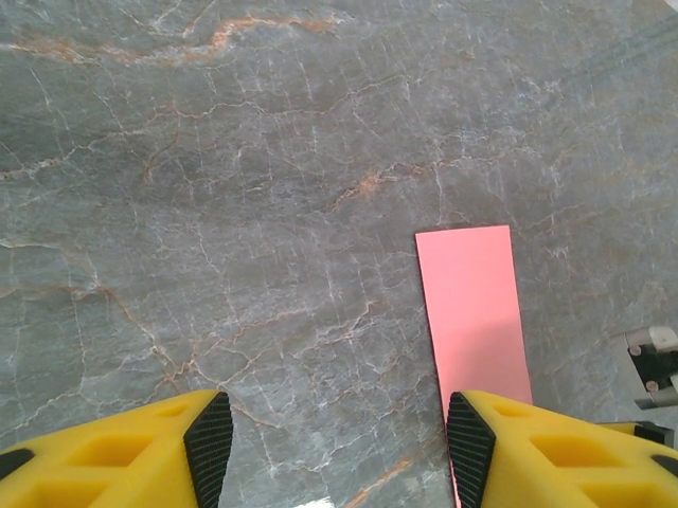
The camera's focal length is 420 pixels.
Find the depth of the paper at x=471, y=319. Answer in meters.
0.29
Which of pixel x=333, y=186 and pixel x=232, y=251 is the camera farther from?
pixel x=333, y=186
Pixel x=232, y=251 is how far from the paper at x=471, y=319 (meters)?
0.17
